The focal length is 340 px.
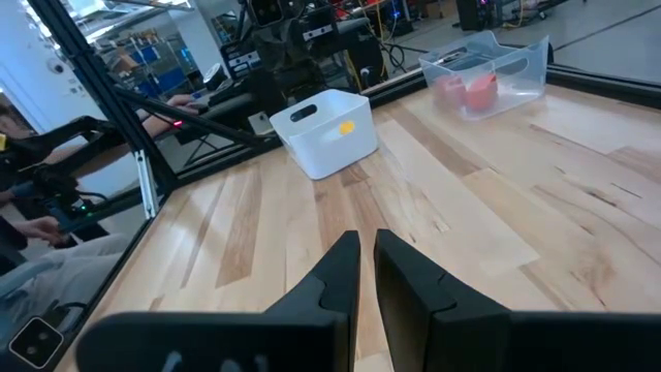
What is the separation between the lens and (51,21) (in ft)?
1.888

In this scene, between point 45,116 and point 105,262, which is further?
point 45,116

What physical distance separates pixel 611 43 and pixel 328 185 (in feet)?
10.611

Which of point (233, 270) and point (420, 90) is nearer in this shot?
point (233, 270)

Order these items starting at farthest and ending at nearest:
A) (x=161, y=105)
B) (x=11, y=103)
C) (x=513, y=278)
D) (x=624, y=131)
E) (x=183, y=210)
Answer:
(x=11, y=103)
(x=161, y=105)
(x=183, y=210)
(x=624, y=131)
(x=513, y=278)

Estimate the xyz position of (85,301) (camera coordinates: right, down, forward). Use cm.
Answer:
(-34.8, 15.6, 45.9)

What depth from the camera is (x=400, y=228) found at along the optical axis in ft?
1.159

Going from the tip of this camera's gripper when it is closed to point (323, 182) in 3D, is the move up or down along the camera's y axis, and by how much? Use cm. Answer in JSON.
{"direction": "up", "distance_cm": 2.9}

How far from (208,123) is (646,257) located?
701mm

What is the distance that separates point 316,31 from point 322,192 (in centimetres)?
26.9

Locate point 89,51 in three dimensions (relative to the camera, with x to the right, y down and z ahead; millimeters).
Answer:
(-457, -256, 612)

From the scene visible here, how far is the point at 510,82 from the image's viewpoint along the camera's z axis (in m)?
0.476

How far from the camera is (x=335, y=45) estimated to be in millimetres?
577

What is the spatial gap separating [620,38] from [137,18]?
5489 mm

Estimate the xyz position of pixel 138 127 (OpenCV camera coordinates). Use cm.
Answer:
(-40.9, -12.8, 68.9)

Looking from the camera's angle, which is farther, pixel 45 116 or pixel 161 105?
pixel 45 116

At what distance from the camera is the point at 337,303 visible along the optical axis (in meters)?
0.062

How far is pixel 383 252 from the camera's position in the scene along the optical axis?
0.301 ft

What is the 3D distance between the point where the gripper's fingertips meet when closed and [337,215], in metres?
0.311

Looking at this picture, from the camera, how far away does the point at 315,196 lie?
48.3 centimetres

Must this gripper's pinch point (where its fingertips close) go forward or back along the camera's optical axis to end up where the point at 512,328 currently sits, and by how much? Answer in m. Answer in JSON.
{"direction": "back", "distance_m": 0.070}

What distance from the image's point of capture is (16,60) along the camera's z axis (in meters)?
3.181

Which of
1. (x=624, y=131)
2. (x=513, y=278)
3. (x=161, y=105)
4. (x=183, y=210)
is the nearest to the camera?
(x=513, y=278)

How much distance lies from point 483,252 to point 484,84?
0.292 metres

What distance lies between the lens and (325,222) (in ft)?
1.359

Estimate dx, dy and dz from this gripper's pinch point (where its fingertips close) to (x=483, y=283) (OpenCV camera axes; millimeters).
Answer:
(106, 55, 150)

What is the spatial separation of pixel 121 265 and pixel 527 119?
64.4cm
